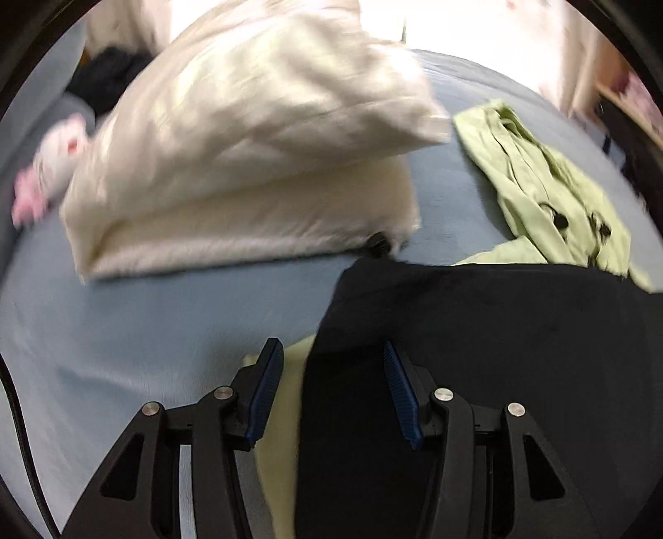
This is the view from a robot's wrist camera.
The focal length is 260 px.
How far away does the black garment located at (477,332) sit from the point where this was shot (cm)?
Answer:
~11.7 cm
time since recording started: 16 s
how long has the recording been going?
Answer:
16 seconds
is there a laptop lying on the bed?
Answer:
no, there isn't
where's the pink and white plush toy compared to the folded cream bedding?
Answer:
it's next to the folded cream bedding, on the left.
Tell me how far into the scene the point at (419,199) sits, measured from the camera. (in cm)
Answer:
~16.9 cm
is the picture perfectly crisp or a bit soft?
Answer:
a bit soft and grainy
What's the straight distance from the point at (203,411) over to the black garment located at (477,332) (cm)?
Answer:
~12.8 cm
